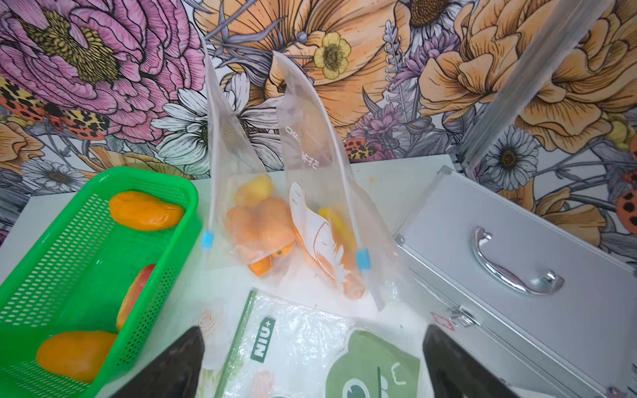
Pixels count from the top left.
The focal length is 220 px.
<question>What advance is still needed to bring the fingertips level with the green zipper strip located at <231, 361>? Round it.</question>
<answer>About 17cm.</answer>
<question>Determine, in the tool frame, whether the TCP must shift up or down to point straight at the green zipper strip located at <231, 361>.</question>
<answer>Down.</answer>
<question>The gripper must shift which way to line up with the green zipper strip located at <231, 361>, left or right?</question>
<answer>Left.</answer>
